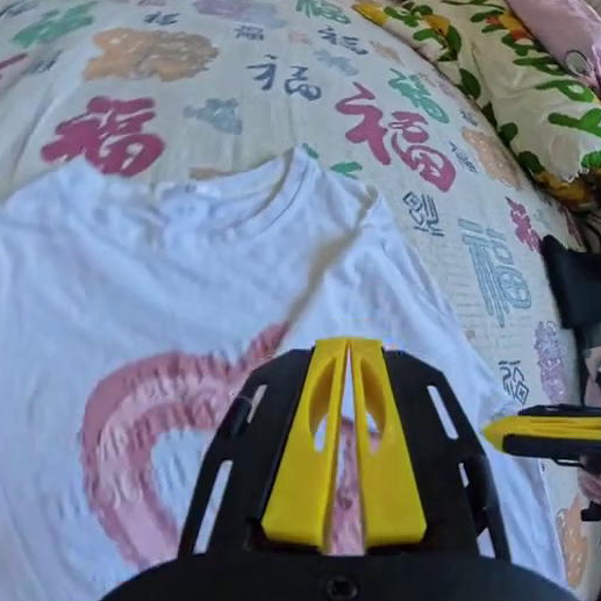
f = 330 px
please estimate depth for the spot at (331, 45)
roughly 51.5 cm
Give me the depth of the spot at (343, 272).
roughly 28.7 cm
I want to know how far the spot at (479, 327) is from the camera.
roughly 34.0 cm
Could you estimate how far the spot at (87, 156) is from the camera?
roughly 26.2 cm
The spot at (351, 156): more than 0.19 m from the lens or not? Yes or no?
yes
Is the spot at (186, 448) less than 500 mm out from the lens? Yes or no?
yes
